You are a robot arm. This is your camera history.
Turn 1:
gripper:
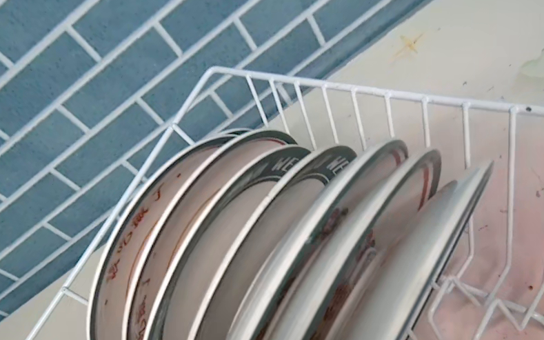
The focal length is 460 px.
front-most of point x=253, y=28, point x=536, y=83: Point x=536, y=83
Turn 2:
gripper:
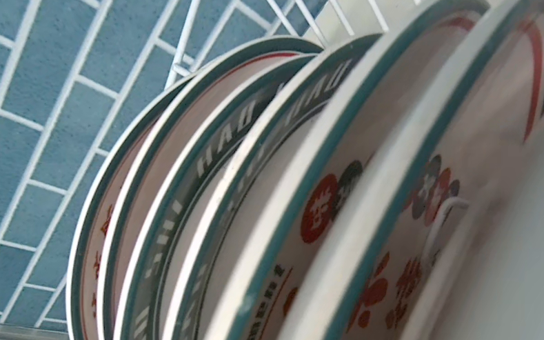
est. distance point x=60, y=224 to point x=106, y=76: 7.2 in
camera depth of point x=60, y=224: 21.3 in
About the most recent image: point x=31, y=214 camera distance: 20.6 in
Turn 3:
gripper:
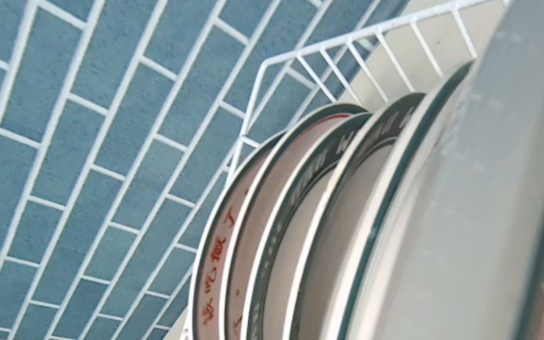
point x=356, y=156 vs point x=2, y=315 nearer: Point x=356, y=156
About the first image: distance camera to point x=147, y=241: 9.7 in
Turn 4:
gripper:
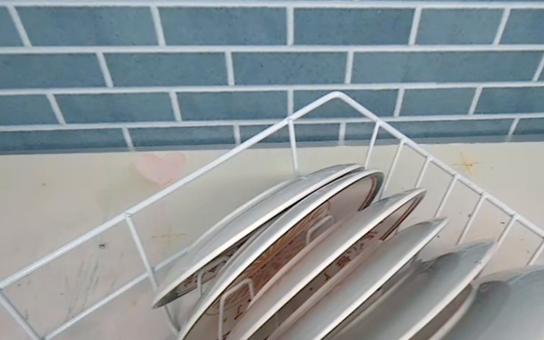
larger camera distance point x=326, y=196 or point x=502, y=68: Point x=502, y=68
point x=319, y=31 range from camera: 19.7 in
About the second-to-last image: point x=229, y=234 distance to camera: 8.8 in
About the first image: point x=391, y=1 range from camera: 20.9 in
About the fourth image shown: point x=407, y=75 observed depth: 20.9 in
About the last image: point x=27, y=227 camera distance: 18.4 in
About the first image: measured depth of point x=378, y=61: 19.3 in
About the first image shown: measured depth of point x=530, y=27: 16.0 in
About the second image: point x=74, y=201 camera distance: 20.7 in
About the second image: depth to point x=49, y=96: 17.7 in
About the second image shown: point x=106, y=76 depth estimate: 17.7 in
